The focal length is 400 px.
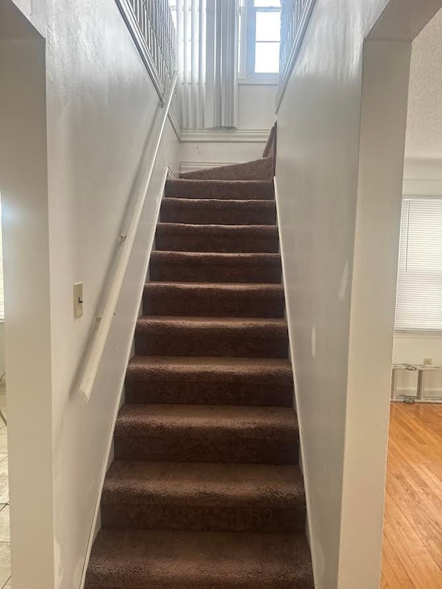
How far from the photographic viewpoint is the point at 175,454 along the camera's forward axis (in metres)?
1.85

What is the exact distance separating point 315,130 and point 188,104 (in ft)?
10.0

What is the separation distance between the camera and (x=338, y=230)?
3.96 feet

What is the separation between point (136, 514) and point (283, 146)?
7.42 feet

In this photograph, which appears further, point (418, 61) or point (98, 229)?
point (418, 61)

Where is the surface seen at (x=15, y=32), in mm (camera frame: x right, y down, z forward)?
(-504, -642, 984)

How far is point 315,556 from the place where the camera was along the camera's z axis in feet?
4.72

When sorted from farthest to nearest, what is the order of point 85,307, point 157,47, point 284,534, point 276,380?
point 157,47 > point 276,380 > point 284,534 > point 85,307

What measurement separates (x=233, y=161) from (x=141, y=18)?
2202 millimetres

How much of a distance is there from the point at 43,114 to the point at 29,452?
3.07 ft

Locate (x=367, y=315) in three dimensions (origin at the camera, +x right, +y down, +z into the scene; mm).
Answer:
(381, 56, 1047)

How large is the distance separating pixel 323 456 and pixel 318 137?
3.79ft

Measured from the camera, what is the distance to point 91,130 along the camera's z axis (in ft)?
4.63

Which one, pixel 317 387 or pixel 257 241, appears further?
pixel 257 241

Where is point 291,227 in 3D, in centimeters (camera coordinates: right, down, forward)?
(39, -38, 226)

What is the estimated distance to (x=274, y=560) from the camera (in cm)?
150

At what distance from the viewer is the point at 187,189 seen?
3.28m

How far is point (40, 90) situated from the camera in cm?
104

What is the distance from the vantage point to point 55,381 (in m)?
1.16

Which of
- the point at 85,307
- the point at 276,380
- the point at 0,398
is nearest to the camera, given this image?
the point at 85,307

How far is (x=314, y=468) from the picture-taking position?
1516mm

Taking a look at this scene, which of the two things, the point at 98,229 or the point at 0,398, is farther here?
the point at 0,398

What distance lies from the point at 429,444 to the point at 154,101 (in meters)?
3.41
